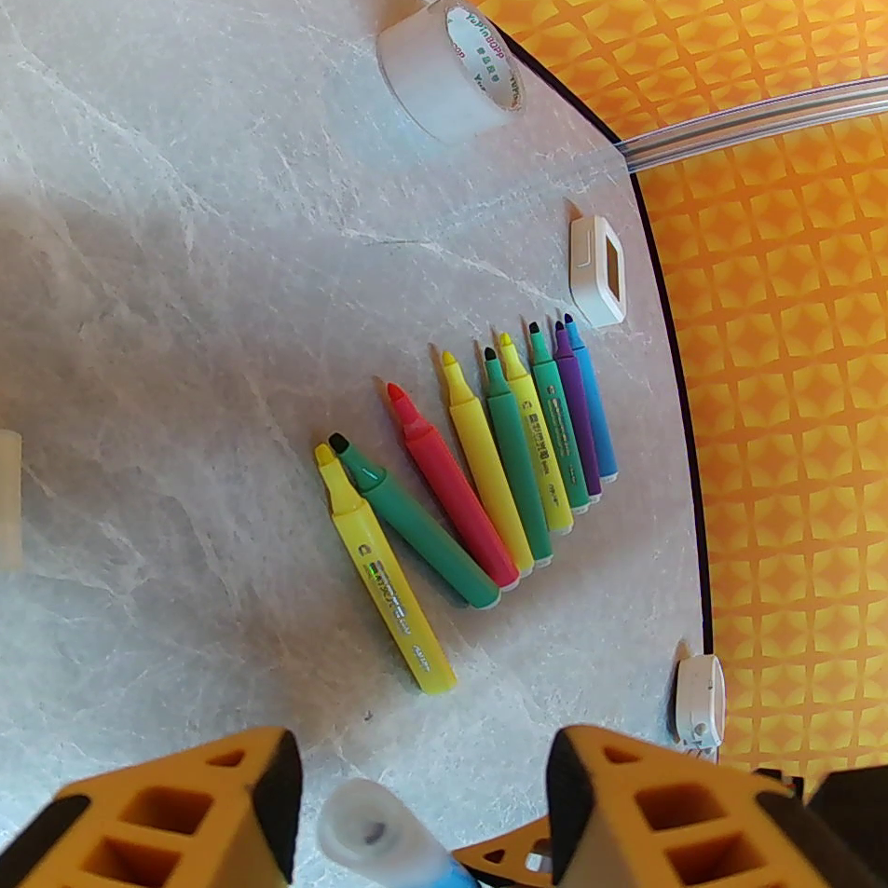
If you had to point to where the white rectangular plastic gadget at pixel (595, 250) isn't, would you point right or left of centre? left
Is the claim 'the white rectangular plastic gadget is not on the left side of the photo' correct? yes
